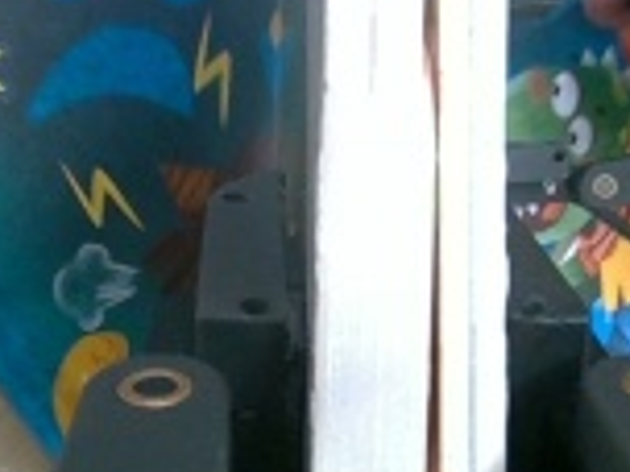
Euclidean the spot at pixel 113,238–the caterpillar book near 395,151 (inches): 4
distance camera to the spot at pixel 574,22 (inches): 10
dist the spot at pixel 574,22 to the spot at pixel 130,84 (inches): 5
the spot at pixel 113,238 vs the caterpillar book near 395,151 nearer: caterpillar book near 395,151
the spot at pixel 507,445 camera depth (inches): 3
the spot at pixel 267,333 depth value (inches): 3
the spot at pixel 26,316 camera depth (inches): 7
